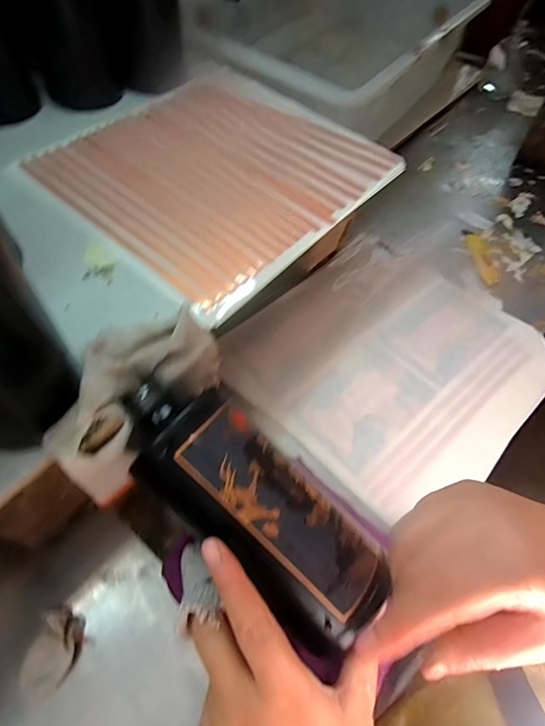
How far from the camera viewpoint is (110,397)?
0.265m

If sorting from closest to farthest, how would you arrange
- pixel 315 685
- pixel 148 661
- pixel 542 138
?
pixel 315 685, pixel 148 661, pixel 542 138

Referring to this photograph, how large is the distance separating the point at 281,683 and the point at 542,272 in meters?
0.561

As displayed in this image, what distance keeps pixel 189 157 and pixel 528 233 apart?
467 millimetres

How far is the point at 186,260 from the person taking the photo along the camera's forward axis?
36.0 centimetres

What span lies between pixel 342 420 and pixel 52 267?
296 millimetres

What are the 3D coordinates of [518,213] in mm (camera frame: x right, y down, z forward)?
(361, -219, 625)

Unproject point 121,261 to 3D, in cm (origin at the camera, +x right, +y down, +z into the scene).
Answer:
(-12.7, -8.6, 35.8)

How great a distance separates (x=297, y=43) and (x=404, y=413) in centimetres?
75.4

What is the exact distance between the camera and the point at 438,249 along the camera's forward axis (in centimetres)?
58.2

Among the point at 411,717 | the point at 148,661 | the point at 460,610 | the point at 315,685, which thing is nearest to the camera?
the point at 460,610

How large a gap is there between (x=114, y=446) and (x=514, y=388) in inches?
15.88

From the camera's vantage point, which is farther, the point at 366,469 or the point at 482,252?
the point at 482,252

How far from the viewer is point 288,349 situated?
0.477 m

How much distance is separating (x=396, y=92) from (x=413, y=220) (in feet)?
0.769

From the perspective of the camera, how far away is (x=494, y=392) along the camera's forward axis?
450 mm

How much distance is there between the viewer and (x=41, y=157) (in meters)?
0.417

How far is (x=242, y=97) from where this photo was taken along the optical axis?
49.8 cm

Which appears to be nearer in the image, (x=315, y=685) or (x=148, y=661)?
(x=315, y=685)

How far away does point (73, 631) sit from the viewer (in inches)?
12.24

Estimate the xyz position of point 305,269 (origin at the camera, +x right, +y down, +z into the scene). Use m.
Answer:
(0.040, -0.114, 0.518)

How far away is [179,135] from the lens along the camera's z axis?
45.5 cm
